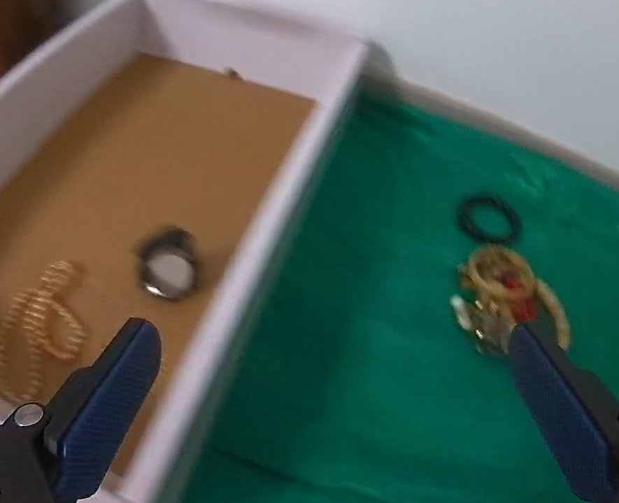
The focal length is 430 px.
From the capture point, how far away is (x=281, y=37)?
1.477 feet

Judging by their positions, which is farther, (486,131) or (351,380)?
(486,131)

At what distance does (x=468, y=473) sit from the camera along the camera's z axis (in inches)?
11.36

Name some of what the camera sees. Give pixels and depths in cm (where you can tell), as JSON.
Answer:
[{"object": "green cloth", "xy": [406, 402], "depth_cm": 31.9}, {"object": "gold chain", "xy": [38, 326]}, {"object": "white box", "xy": [265, 186]}]

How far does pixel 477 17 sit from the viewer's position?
387 millimetres

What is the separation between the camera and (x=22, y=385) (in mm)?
274

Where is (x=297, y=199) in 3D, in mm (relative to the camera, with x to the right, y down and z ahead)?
(-9, -37, 306)

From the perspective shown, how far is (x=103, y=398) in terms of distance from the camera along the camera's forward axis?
79mm

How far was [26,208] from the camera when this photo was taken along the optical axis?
35.6cm

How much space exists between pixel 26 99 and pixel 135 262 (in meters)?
0.21

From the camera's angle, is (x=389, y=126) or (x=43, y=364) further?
(x=389, y=126)

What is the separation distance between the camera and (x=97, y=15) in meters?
0.39

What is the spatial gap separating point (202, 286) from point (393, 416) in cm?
18.5

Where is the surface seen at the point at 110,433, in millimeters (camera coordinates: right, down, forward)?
(-43, 40, 80)

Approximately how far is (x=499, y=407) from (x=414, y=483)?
100 mm

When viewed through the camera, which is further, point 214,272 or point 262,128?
point 262,128

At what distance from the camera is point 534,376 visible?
9.0cm

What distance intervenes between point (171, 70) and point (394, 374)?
0.45 metres
